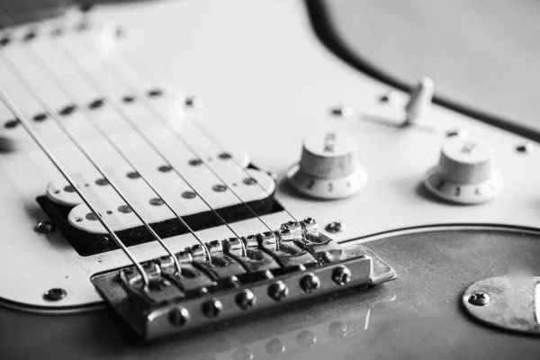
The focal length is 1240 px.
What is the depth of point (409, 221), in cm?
37.0
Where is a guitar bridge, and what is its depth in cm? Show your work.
Pixel: (238, 280)
Endpoints: (108, 301), (375, 256)
Size in the image = sqrt((375 - 108)^2 + (301 - 256)^2) = 271 px
Actual size: about 7.1 cm
Distance = focal length * actual size / size in the image = 1240 * 7.1 / 271 = 32.5 cm
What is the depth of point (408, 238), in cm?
36.3
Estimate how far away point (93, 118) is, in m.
0.420
